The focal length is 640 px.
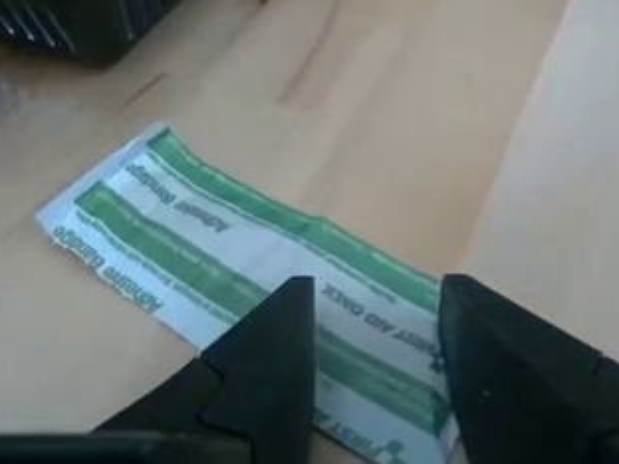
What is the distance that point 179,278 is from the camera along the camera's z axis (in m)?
0.122

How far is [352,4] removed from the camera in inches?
6.73

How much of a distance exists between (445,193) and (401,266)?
0.020m

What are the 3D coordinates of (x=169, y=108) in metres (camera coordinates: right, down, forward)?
(-0.033, -0.029, 0.151)

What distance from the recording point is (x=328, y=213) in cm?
12.8

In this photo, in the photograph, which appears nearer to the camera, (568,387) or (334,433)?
(568,387)

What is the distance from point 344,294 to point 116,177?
0.057m

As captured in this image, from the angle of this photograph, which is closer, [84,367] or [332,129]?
[84,367]

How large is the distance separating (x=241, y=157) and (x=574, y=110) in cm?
7.5

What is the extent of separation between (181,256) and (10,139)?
57mm

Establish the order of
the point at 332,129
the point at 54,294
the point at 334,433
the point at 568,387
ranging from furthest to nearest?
the point at 332,129 > the point at 54,294 > the point at 334,433 > the point at 568,387

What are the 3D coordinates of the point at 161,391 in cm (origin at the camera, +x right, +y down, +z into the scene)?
(-1.5, 1.6, 6.7)

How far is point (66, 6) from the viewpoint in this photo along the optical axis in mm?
144

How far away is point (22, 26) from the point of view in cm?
15.6

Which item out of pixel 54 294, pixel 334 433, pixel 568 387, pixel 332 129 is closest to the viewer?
pixel 568 387

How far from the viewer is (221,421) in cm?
6.1

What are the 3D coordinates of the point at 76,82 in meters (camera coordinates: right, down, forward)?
(-0.058, -0.038, 0.160)

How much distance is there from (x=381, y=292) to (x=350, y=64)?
6.5cm

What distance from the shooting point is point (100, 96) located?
0.513 feet

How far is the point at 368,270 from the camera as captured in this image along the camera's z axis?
11.9cm

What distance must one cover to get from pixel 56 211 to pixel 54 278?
0.055ft

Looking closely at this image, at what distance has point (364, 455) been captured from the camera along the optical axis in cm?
9.9
